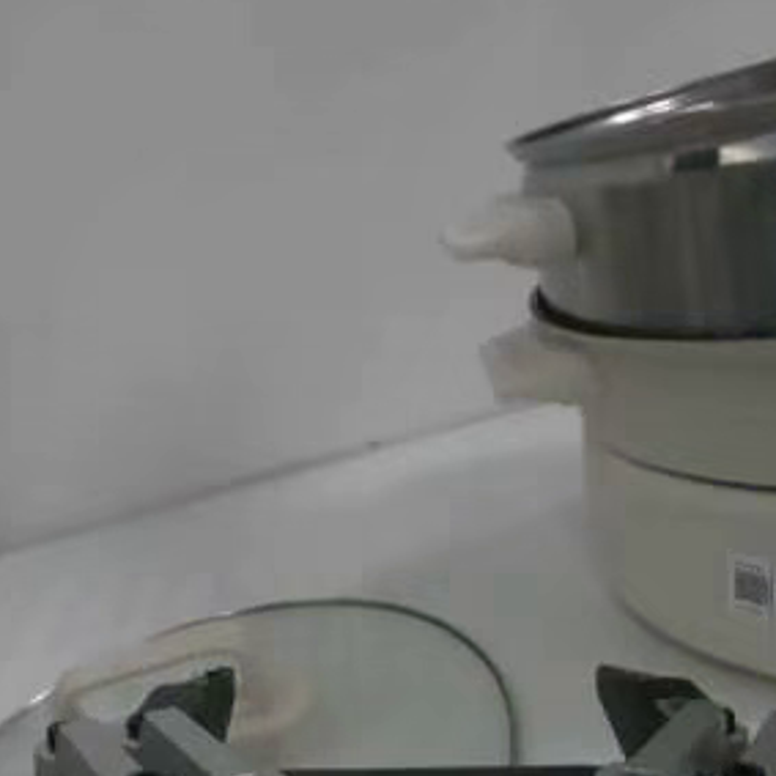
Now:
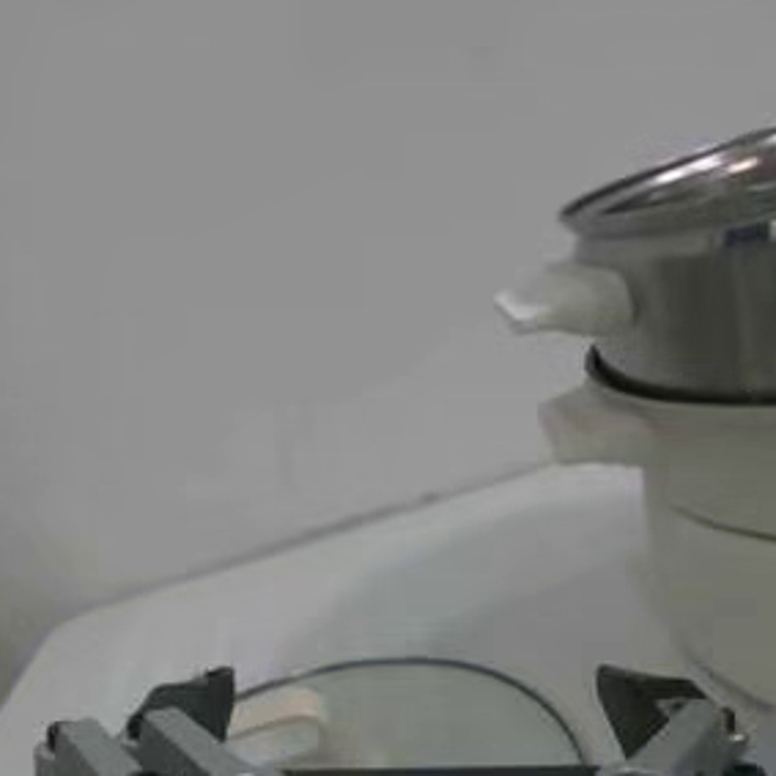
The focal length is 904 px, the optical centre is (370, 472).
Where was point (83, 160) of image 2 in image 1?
[21, 75]
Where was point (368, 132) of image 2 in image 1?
[322, 63]
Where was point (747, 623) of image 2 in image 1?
[677, 568]
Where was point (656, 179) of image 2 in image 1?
[612, 119]
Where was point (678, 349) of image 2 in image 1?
[621, 282]
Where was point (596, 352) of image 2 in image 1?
[539, 291]
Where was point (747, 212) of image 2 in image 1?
[697, 136]
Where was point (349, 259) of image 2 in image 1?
[298, 195]
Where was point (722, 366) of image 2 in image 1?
[664, 300]
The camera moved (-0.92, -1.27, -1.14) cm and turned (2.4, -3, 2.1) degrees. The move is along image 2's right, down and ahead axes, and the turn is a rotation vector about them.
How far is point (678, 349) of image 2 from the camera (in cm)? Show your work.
Match in image 1: (621, 282)
Lens distortion: small
With the camera's turn undone = (621, 282) rotated by (-2.4, 3, -2.1) degrees = (664, 309)
Disparity in y = 309 − 349 = -40 px
Pixels from centre = 309 − 472 = -163 px
Depth = (focal length × move down − pixels from centre × move ahead) / disparity = (904 × (-1.27) − (-163) × (-1.14)) / (-40) = (-1148.08 − 185.82) / (-40) = -1333.9 / (-40) = 33.3 cm
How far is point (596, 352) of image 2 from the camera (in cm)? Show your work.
Match in image 1: (539, 291)
Lens distortion: small
With the camera's turn undone = (539, 291) rotated by (-2.4, 3, -2.1) degrees = (581, 321)
Disparity in y = 321 − 352 = -31 px
Pixels from centre = 321 − 472 = -151 px
Depth = (focal length × move down − pixels from centre × move ahead) / disparity = (904 × (-1.27) − (-151) × (-1.14)) / (-31) = (-1148.08 − 172.14) / (-31) = -1320.22 / (-31) = 42.6 cm
